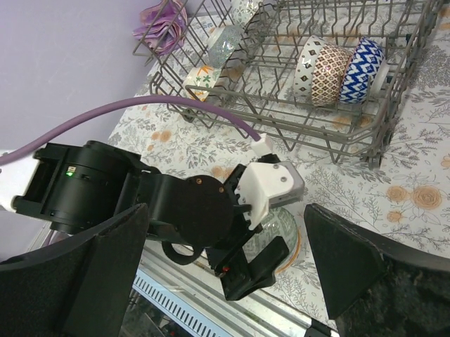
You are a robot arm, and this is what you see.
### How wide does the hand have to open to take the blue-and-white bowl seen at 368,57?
about 0.046 metres

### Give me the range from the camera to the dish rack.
about 0.694 metres

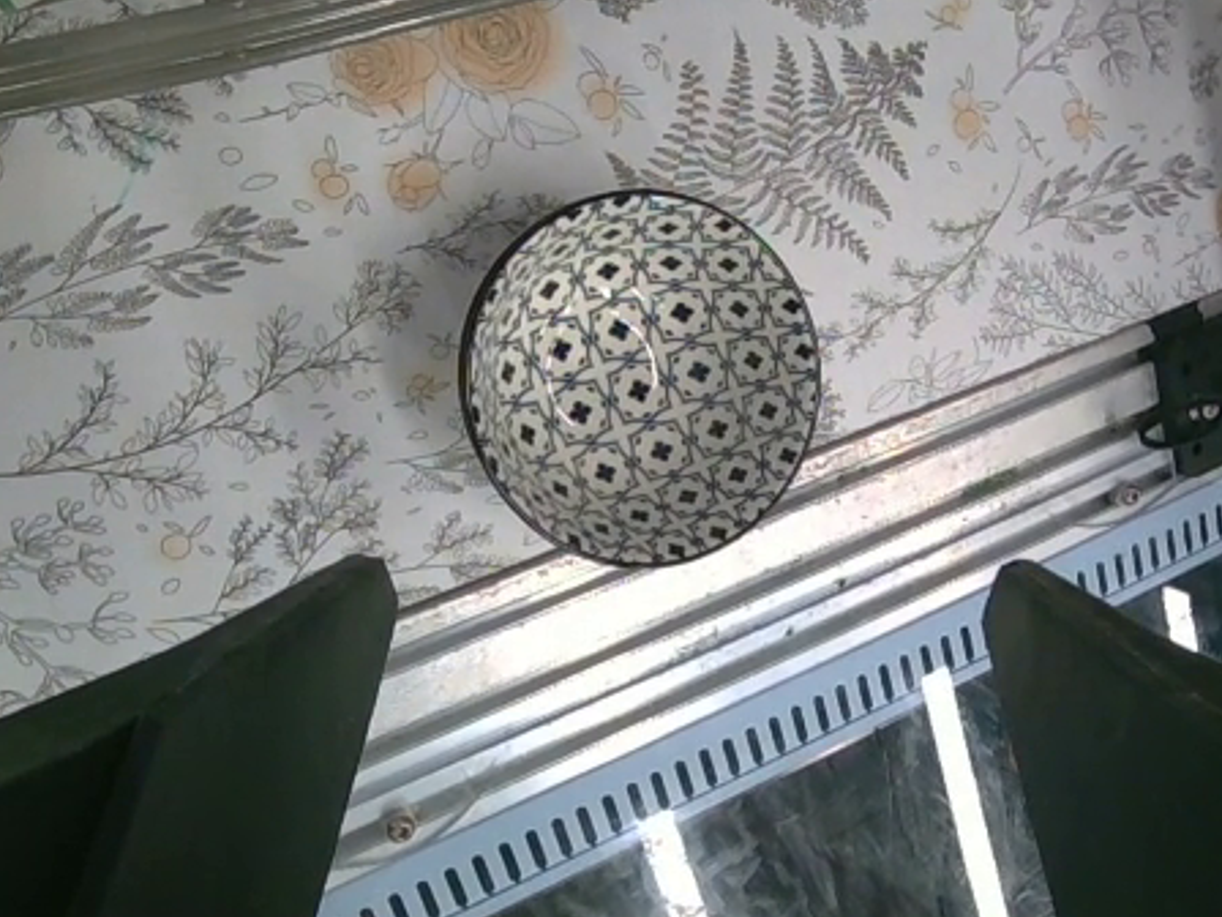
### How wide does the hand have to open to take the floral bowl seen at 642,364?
about 0.114 metres

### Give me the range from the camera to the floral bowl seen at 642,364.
about 0.371 metres

